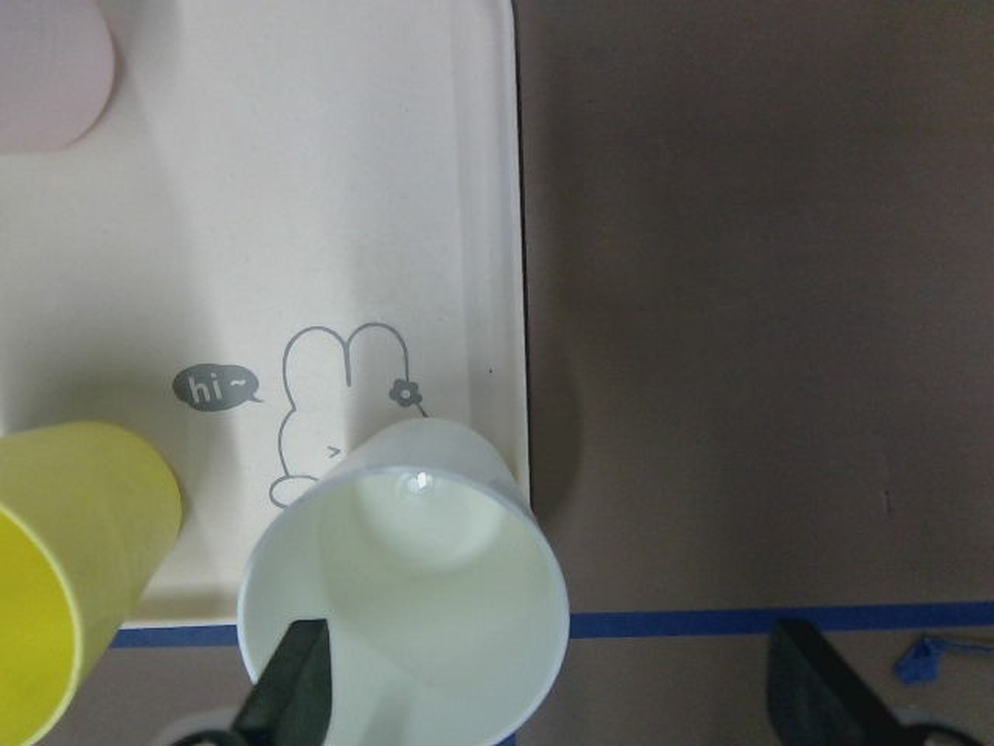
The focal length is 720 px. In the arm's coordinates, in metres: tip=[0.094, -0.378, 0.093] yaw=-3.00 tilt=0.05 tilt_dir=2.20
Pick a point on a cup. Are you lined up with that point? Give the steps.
Cup: at (420, 550)
Going straight down, the gripper lands at: (553, 616)
Offset right in the image ≈ -0.040 m
Offset up in the image ≈ -0.018 m (measured parallel to the ground, though from here the point appears above the landing spot)
Image right, in the arm's axes = (cos(yaw), sin(yaw)) = (cos(-3.00), sin(-3.00)) = (-0.990, -0.141)
Image up, in the arm's axes = (-sin(yaw), cos(yaw)) = (0.141, -0.990)
Move = offset right × image right + offset up × image up = -0.040 × (-0.990, -0.141) + (-0.018) × (0.141, -0.990) = (0.037, 0.023) m
Goal = tip + move = (0.094, -0.378) + (0.037, 0.023) = (0.131, -0.355) m
Length of the move = √(0.037² + 0.023²) = 0.044 m
Lined up (within 0.02 m)? 0.044 ≥ 0.02, so no
